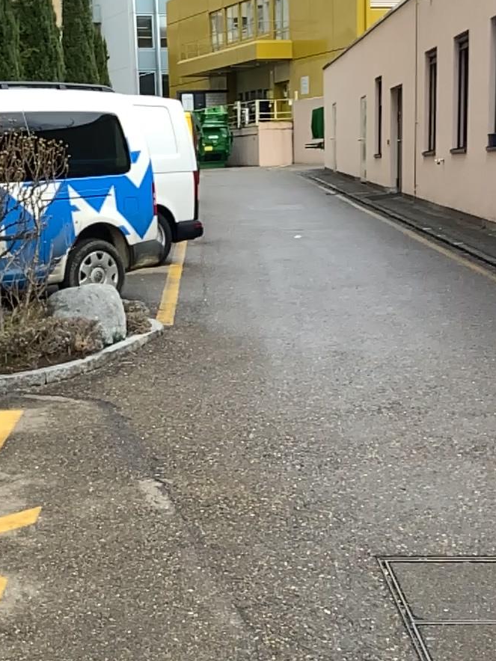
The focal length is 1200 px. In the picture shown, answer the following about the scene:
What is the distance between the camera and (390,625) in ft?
12.3

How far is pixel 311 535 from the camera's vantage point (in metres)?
4.54

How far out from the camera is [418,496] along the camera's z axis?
5.00 m

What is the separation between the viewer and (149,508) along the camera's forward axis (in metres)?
4.88
